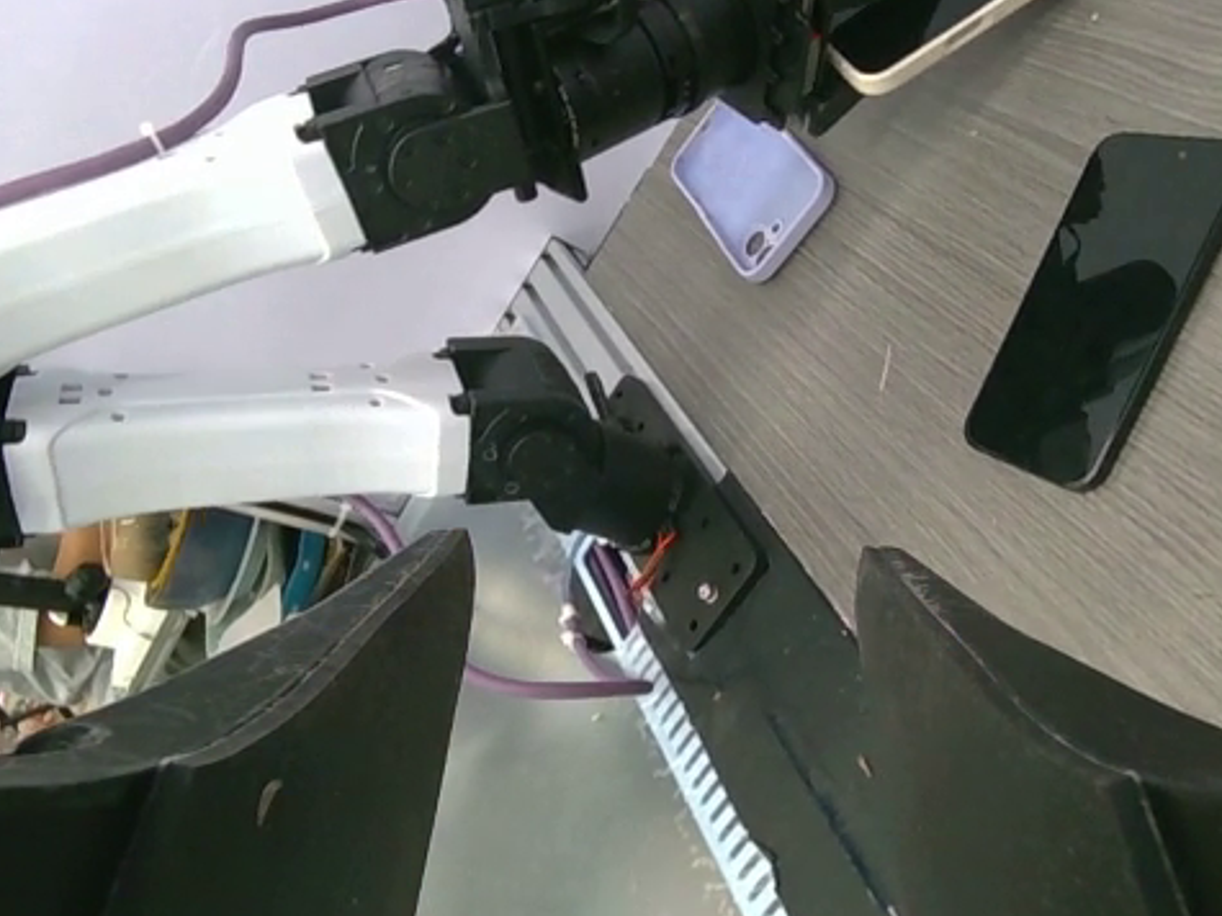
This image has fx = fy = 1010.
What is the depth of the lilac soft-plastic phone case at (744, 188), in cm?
61.1
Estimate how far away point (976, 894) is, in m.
0.09
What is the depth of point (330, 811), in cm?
8.9
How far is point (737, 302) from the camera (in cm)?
60.8
